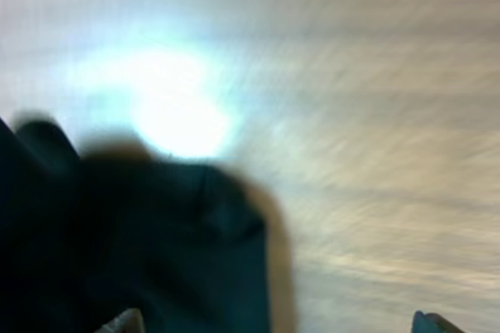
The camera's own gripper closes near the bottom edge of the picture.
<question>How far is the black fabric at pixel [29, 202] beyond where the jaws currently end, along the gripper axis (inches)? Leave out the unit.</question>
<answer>6.2</answer>
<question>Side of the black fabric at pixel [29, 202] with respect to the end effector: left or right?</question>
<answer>left</answer>
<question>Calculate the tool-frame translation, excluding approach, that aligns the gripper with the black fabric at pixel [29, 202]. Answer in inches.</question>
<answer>left: 6.6, then down: 2.0</answer>
